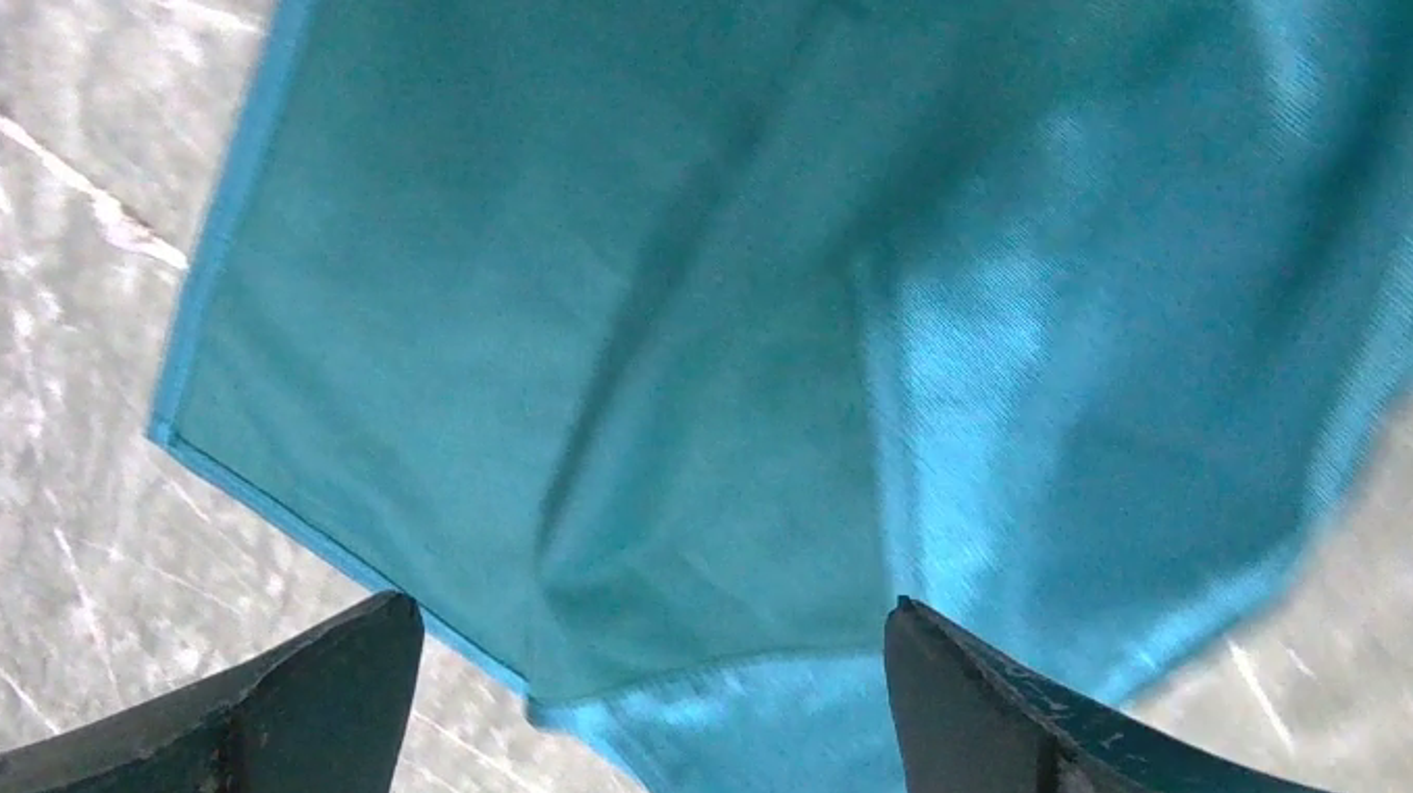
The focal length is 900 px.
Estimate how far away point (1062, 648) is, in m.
0.220
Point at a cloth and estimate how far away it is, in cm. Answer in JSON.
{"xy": [739, 317], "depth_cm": 20.3}
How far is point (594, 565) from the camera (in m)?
0.244
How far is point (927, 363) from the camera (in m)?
0.197
